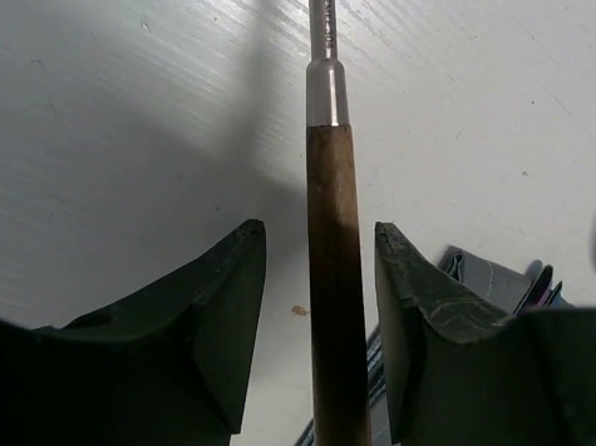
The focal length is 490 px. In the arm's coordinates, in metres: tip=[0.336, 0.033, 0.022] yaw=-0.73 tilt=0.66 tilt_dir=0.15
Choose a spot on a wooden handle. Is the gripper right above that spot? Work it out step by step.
Wooden handle: pixel (341, 424)
Where the gripper would land: (306, 219)
Offset right in the picture ≈ -0.017 m (as if seen from straight overhead; perspective puts the point's pixel right of the landing spot)
Offset up in the picture ≈ -0.020 m
Picture right, in the arm's axes = (cos(yaw), sin(yaw)) = (cos(-0.73), sin(-0.73)) = (0.745, -0.667)
Picture up, in the arm's axes = (-sin(yaw), cos(yaw)) = (0.667, 0.745)
Move = offset right × picture right + offset up × picture up = -0.017 × (0.745, -0.667) + (-0.020) × (0.667, 0.745) = (-0.026, -0.004) m
Target = tip + move = (0.336, 0.033) + (-0.026, -0.004) = (0.310, 0.029) m
Length of the move = √((-0.026)² + (-0.004)²) = 0.026 m
Lined up (within 0.02 m)? 0.026 ≥ 0.02, so no
